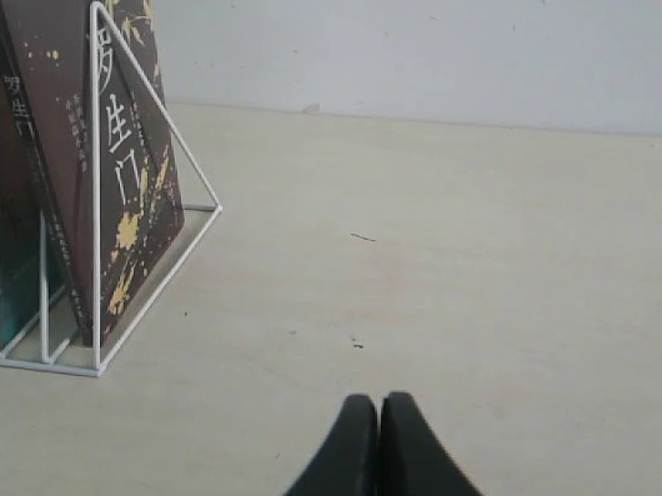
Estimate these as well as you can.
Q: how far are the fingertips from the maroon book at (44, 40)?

Around 0.275 m to the maroon book at (44, 40).

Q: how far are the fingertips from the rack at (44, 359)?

Around 0.325 m to the rack at (44, 359).

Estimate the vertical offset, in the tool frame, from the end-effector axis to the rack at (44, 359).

Shift 0.107 m down.

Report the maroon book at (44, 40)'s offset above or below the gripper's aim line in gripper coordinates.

Shift 0.073 m up.

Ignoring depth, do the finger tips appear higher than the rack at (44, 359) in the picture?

No.

